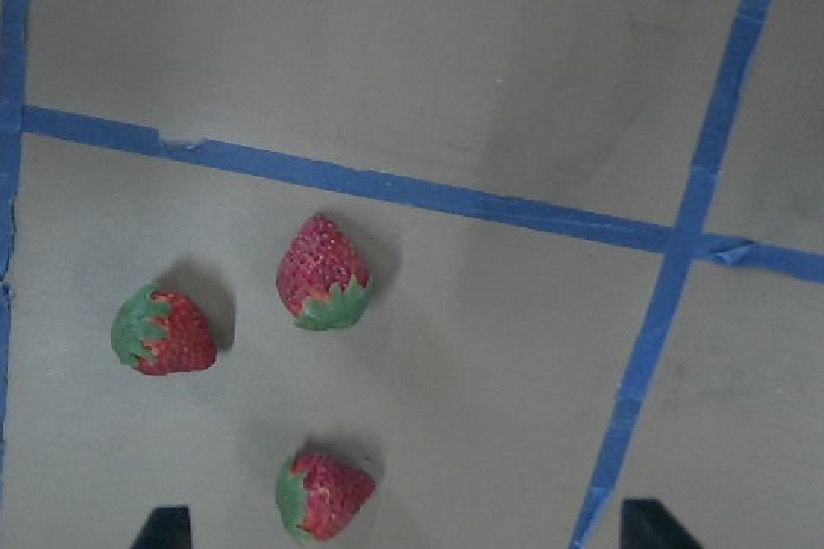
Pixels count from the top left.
<question>Relative to the gripper's current aim, how far over and up or down is the strawberry @ (158, 332)?</question>
<answer>Left: 0.077 m, then up: 0.027 m</answer>
<question>Could you estimate how far the strawberry @ (158, 332) is from the camera?</question>
<answer>Roughly 0.239 m</answer>
